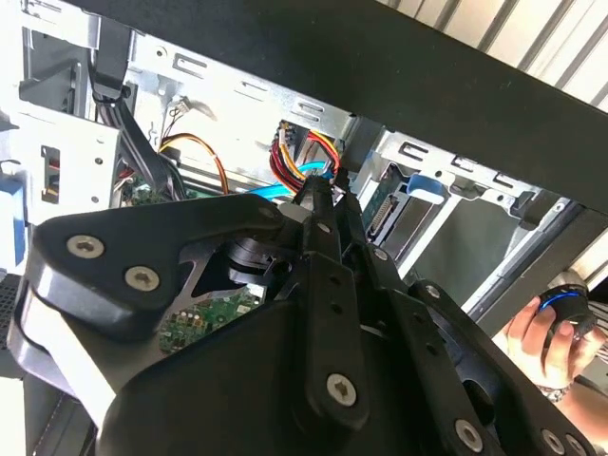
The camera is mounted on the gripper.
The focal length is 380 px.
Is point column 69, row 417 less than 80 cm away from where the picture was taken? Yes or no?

yes

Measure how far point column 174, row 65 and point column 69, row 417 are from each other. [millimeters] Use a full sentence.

The direct distance between point column 174, row 65 and point column 69, row 417 works out to 382 mm.

